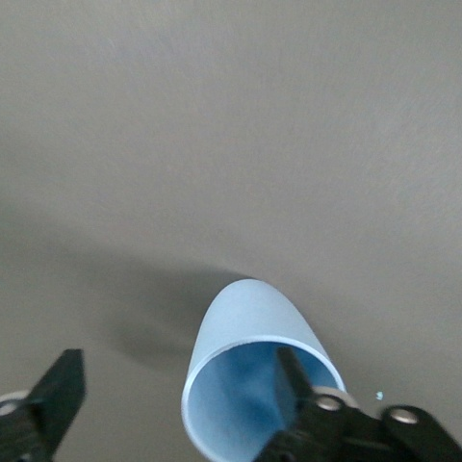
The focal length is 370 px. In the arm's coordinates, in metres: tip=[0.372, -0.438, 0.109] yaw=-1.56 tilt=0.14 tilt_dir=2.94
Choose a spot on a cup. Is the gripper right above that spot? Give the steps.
Cup: at (231, 414)
Where the gripper would land: (193, 286)
Error right in the image ≈ 0.024 m
Error up in the image ≈ -0.043 m
Image right, in the arm's axes = (cos(yaw), sin(yaw)) = (cos(-1.56), sin(-1.56)) = (0.011, -1.000)
Image up, in the arm's axes = (-sin(yaw), cos(yaw)) = (1.000, 0.011)
Move = error right · image right + error up · image up = 0.024 · (0.011, -1.000) + (-0.043) · (1.000, 0.011) = (-0.043, -0.024) m
New position = tip + move = (0.372, -0.438) + (-0.043, -0.024) = (0.329, -0.462) m
Distance to move = √((-0.043)² + (-0.024)²) = 0.049 m
Lined up (within 0.02 m)? 0.049 ≥ 0.02, so no
